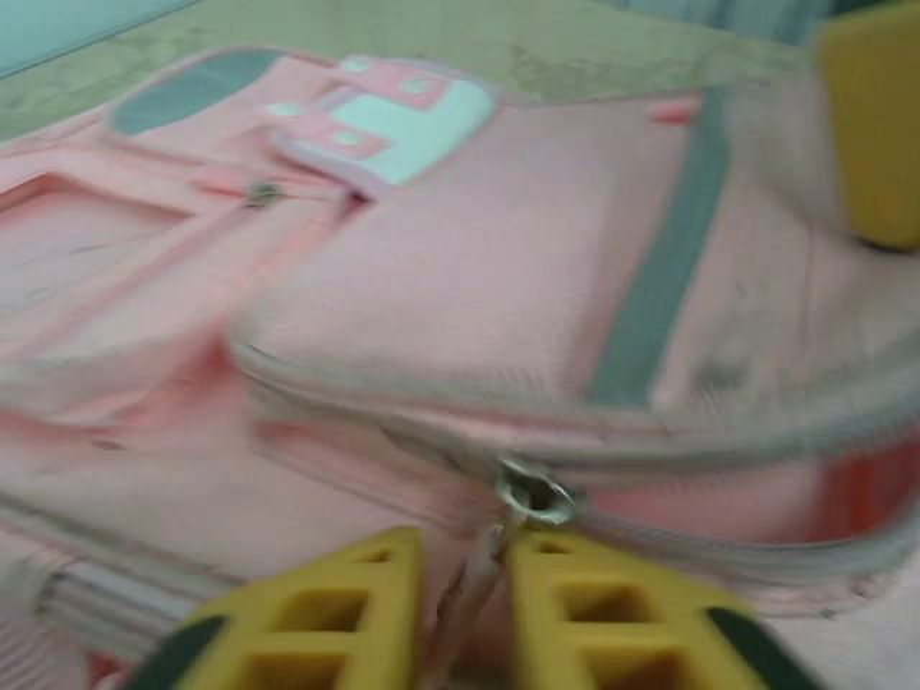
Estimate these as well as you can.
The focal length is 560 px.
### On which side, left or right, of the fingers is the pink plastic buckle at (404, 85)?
Left

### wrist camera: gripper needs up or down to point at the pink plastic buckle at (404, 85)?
Up

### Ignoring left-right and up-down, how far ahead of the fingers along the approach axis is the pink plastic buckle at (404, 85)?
9 inches

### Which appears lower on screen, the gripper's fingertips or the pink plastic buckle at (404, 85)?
The gripper's fingertips

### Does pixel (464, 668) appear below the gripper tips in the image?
Yes

